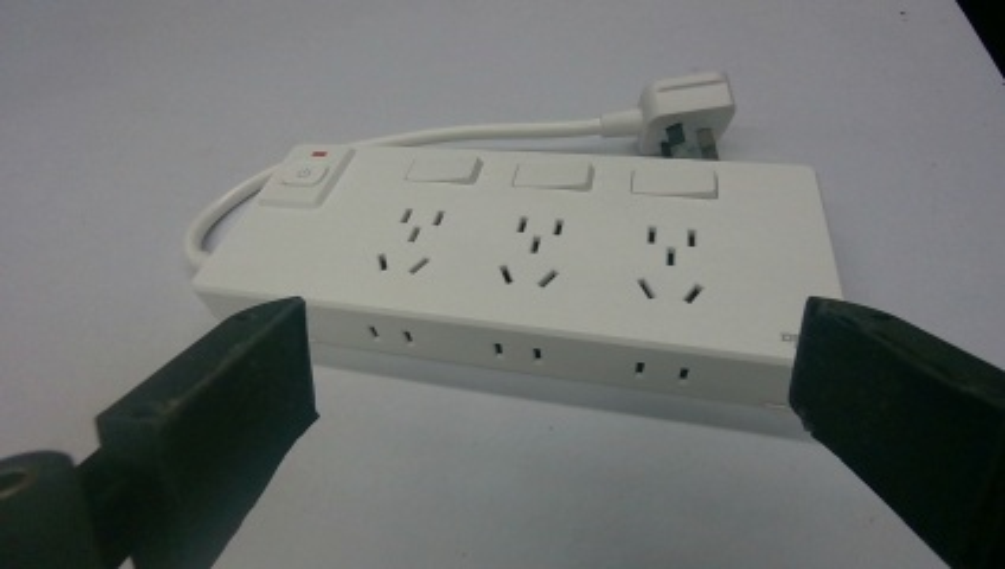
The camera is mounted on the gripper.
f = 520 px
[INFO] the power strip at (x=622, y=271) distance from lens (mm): 162
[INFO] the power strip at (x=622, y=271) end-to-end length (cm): 21
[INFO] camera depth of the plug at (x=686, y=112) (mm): 202
